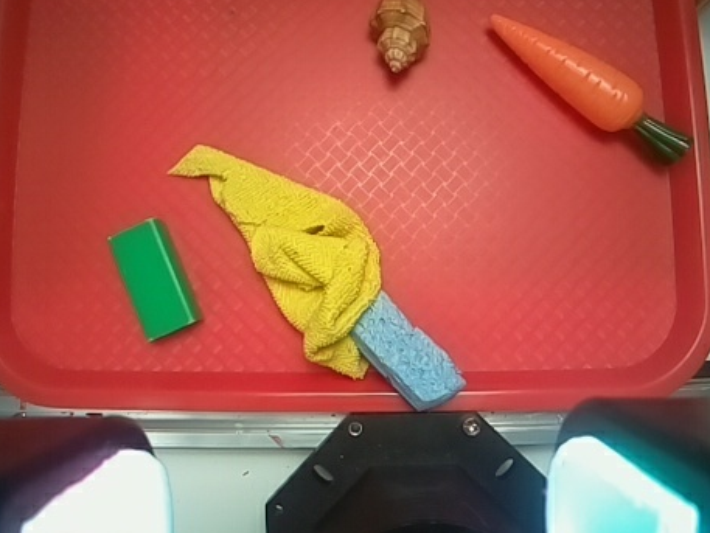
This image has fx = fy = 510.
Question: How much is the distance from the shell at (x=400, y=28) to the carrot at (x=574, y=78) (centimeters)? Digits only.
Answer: 9.6

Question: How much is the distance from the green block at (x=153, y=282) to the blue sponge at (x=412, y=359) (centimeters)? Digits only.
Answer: 14.2

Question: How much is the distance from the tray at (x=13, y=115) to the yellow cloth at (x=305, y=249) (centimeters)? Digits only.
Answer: 19.2

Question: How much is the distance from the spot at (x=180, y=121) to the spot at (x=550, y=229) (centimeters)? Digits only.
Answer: 21.5

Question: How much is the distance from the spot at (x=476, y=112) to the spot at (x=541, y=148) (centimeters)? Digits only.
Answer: 4.1

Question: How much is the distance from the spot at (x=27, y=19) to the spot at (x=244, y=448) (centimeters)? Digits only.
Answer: 28.4

